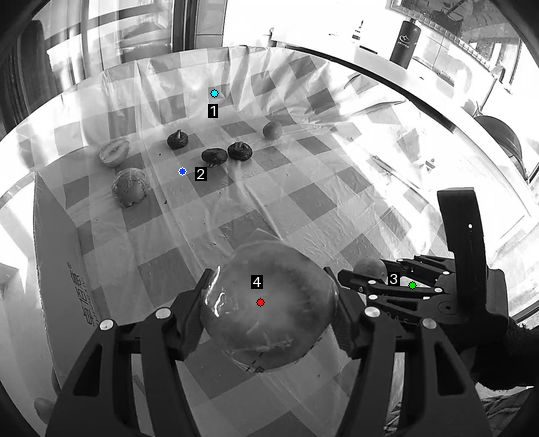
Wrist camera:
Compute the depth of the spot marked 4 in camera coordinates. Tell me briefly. 0.086 meters from the camera.
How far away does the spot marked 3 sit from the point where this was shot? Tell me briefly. Maybe 0.240 meters.
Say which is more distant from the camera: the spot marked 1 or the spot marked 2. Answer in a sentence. I'd go with the spot marked 1.
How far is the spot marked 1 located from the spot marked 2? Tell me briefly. Roughly 0.211 meters in a straight line.
